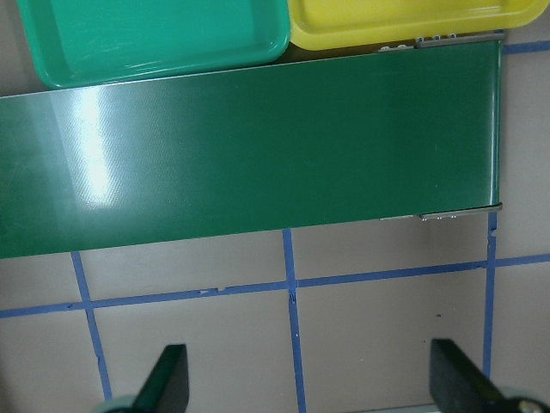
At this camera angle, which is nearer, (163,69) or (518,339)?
(163,69)

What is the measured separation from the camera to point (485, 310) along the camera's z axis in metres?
0.490

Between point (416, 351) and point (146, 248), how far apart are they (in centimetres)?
35.6

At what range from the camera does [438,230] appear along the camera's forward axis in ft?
1.515

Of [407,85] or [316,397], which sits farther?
[316,397]

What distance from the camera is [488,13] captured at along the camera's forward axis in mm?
383

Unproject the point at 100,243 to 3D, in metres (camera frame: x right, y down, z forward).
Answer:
(-0.170, 0.035, 0.386)

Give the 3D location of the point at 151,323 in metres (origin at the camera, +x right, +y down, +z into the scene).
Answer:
(-0.153, 0.143, 0.488)

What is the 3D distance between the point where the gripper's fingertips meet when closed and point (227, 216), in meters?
0.233

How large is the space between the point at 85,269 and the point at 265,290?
0.213 m

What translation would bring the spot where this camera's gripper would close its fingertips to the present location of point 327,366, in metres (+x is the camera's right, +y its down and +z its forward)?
(0.053, 0.146, 0.348)

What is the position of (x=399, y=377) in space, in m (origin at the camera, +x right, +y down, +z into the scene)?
(0.157, 0.220, 0.514)

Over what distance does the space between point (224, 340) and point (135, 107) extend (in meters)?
0.296

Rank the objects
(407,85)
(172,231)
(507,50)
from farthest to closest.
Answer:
(507,50)
(172,231)
(407,85)

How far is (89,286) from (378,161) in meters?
0.360

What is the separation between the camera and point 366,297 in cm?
48.3

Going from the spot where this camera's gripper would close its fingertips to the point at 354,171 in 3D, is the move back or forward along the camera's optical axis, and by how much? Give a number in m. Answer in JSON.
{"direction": "forward", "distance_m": 0.212}

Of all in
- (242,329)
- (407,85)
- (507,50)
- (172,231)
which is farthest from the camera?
(242,329)

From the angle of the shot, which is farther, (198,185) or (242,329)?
(242,329)

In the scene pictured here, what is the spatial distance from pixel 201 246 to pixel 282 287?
107 millimetres

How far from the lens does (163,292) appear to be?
0.477 meters

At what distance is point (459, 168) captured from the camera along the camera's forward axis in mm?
372

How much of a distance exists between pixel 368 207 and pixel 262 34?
198 mm

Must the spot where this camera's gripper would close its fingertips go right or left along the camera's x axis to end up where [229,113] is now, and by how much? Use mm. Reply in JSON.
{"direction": "left", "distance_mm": 55}

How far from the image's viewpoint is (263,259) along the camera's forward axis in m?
0.468

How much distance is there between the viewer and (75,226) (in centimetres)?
38.2

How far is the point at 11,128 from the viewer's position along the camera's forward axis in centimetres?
36.0
